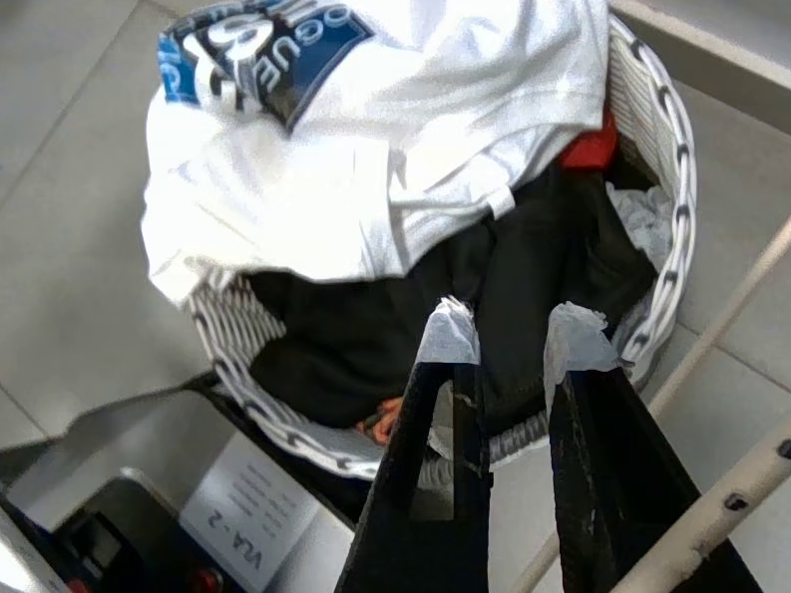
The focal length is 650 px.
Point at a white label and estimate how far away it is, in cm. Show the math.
Location: (251, 525)
Opposite edges: (212, 555), (285, 474)
Size in the image = √((285 - 212)² + (555 - 474)²) = 109 px
Actual size ≈ 9.4 cm
Distance = focal length × actual size / size in the image = 650 × 9.4 / 109 = 56.1 cm
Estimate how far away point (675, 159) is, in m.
0.385
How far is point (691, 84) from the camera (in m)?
0.730
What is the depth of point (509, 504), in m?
0.717
